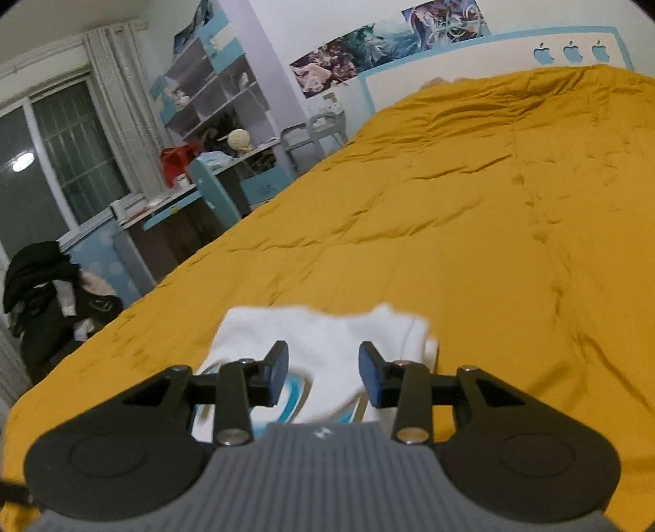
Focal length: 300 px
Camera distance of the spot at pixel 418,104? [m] 1.236 m from the camera.
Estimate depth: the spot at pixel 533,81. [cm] Approximately 88.1 cm.
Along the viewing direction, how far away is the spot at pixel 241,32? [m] It's about 1.602 m away.
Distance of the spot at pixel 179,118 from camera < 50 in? nope
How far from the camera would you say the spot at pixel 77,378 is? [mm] The camera is 406 mm from the spot at pixel 77,378.
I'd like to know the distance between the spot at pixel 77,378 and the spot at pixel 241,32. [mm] Looks like 2252 mm.
